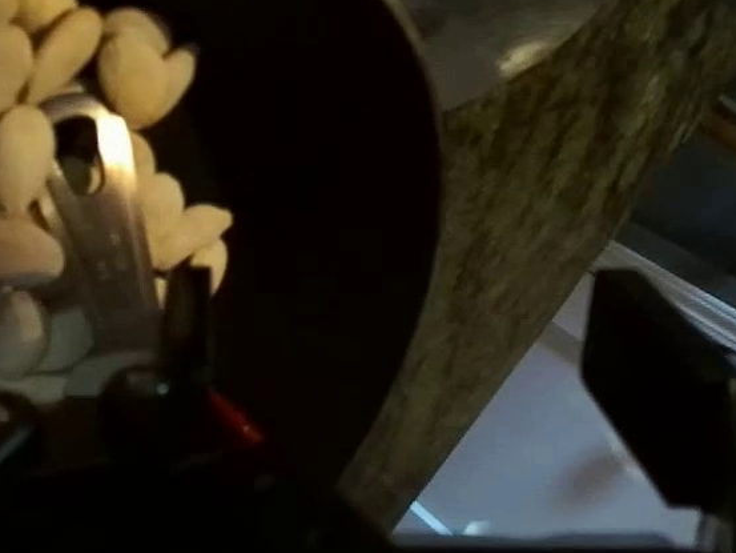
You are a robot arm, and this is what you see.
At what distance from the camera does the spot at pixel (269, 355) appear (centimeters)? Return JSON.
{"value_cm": 24.1}
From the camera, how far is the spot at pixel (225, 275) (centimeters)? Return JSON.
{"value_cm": 23.4}
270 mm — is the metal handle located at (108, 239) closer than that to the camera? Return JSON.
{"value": true}
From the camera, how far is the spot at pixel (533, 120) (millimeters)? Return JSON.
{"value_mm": 348}
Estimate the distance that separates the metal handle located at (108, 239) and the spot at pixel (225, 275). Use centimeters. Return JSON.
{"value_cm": 6.1}
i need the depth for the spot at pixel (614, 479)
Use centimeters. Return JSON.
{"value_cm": 169.6}
